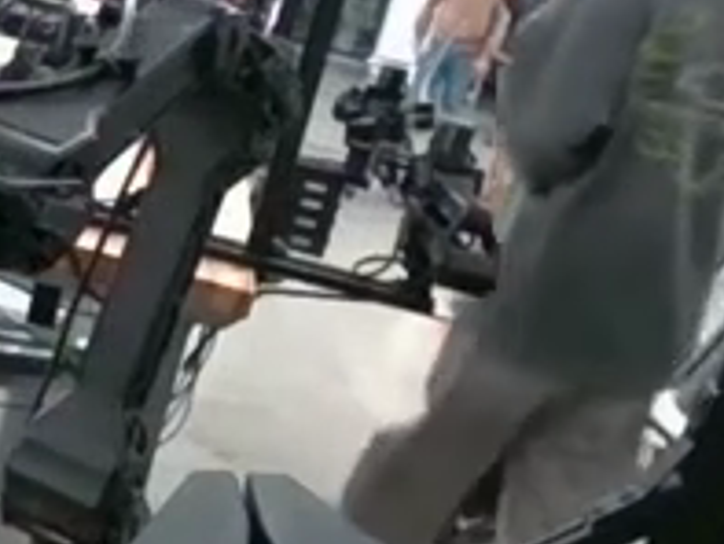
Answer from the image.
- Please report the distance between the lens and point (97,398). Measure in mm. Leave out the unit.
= 697
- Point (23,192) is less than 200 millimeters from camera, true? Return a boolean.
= false
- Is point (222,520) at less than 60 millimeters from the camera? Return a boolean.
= false
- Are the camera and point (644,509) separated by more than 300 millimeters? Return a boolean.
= true
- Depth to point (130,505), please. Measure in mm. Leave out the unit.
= 723
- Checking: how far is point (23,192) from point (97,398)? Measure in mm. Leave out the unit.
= 284
